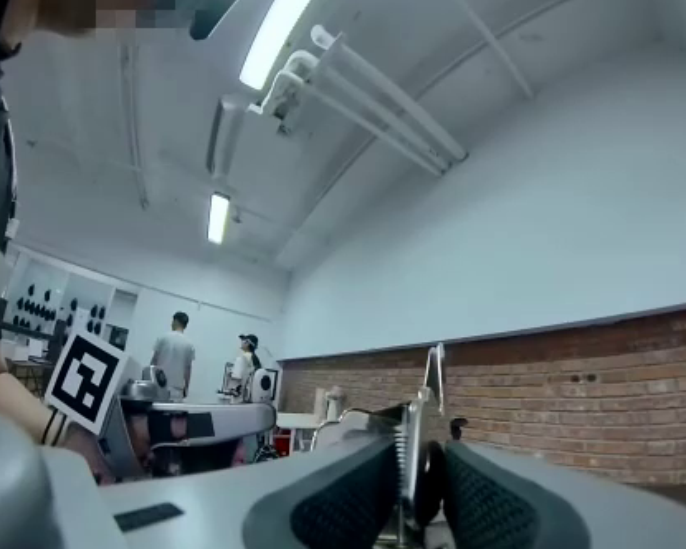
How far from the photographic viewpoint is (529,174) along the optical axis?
1.086 meters

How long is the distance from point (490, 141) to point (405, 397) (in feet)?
6.112

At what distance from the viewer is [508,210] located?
3.740 feet

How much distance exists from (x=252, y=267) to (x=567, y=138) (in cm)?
467.8

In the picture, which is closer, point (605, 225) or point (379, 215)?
point (605, 225)

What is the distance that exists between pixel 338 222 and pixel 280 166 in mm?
1235

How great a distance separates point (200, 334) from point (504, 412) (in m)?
4.342

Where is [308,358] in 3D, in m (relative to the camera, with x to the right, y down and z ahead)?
(-0.454, 1.000, 3.020)

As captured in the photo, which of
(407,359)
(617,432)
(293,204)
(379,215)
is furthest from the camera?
(293,204)

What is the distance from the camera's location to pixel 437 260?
1511 mm

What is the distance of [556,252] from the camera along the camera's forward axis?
2.726 ft

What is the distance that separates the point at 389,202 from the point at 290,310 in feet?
8.514

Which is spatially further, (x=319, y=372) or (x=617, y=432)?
(x=319, y=372)

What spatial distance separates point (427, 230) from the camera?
170.8 cm

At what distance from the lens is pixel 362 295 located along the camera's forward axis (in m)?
2.211

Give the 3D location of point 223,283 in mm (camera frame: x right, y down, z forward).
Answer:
(-2046, 112, 4374)

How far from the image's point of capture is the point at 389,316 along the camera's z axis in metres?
1.752

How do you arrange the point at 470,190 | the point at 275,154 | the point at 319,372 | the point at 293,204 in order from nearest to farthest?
1. the point at 470,190
2. the point at 275,154
3. the point at 319,372
4. the point at 293,204

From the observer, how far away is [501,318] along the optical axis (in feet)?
3.172

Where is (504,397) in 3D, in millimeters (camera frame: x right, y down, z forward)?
(741, 575, 907)

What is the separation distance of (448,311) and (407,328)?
343mm

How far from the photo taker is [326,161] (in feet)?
8.361
